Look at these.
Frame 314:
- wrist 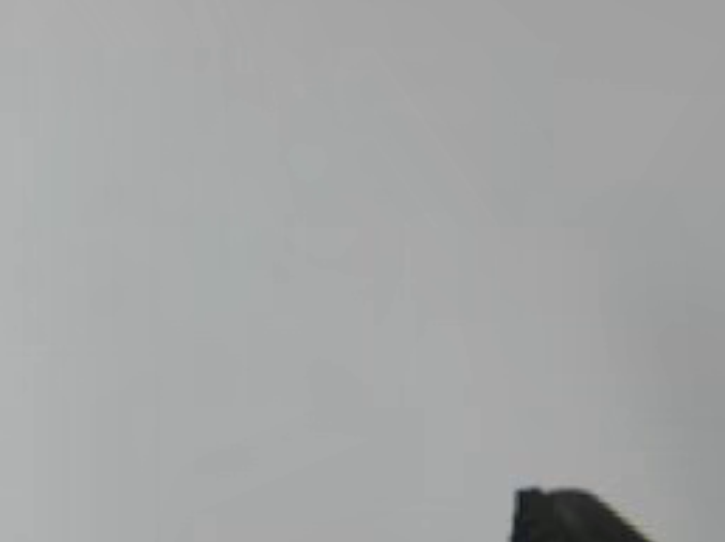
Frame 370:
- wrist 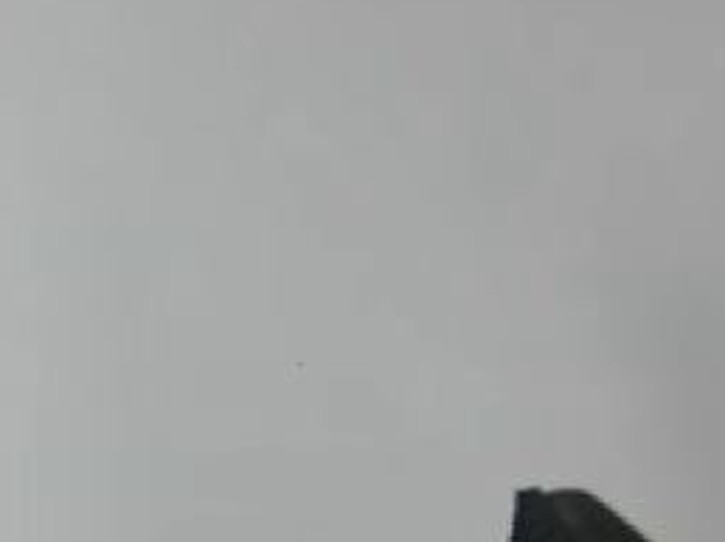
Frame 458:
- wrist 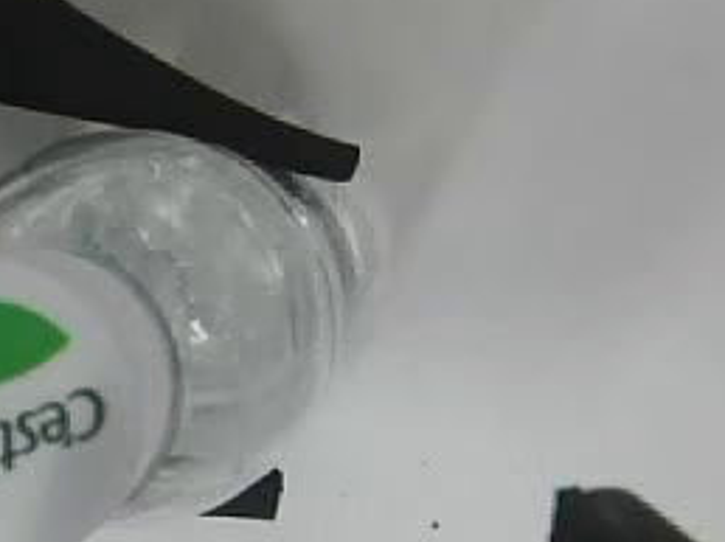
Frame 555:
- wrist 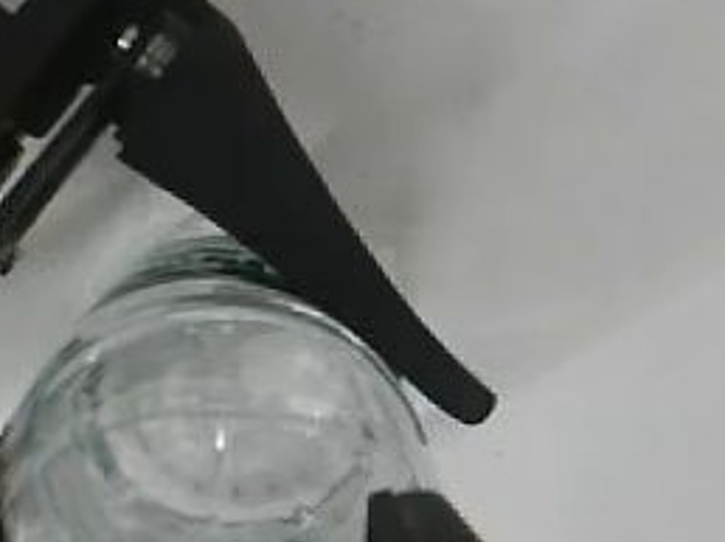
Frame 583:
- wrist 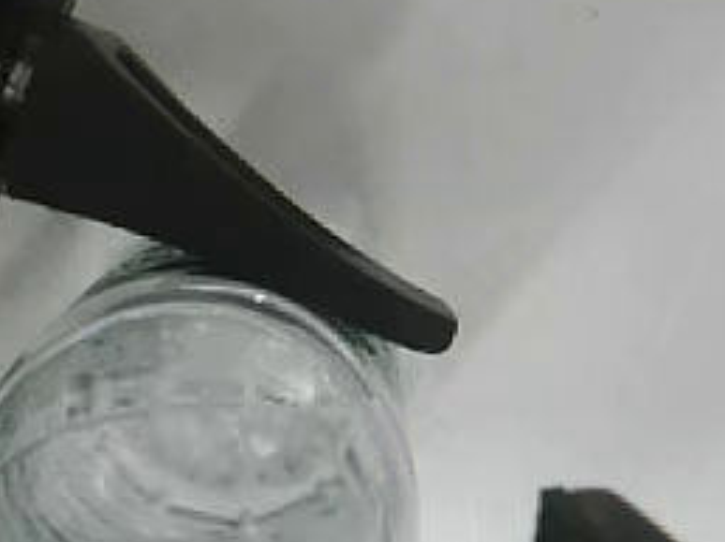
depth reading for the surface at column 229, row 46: 288mm.
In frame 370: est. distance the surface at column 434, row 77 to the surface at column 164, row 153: 99mm.
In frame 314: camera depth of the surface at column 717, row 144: 475mm.
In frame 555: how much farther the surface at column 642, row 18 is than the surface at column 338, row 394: 105mm.
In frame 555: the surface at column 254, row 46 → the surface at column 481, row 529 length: 115mm.
